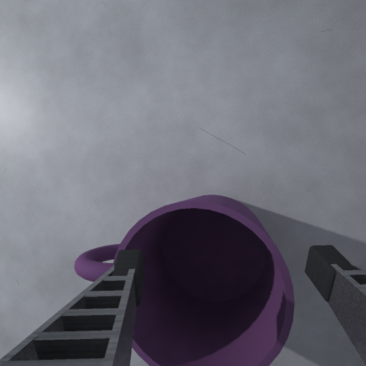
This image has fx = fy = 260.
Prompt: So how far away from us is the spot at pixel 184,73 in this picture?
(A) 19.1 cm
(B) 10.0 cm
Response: (A)

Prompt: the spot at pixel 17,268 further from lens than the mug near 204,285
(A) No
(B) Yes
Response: (B)

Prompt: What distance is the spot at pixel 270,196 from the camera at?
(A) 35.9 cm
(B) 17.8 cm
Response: (B)

